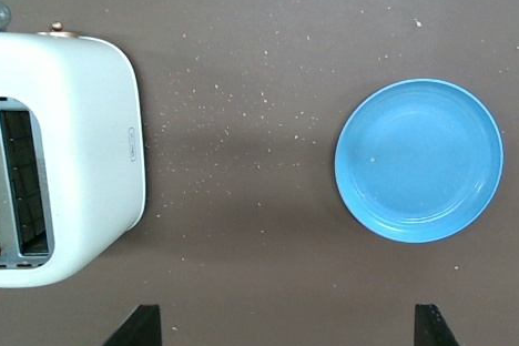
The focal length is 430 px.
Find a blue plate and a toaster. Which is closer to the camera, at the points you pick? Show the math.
Blue plate: pixel (419, 146), depth ≈ 51.7 cm
Toaster: pixel (52, 102), depth ≈ 34.5 cm
Compare the depths: 34.5 < 51.7
Closer: toaster
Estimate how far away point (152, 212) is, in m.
0.532
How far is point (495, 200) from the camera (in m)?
0.539
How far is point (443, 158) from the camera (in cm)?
51.9
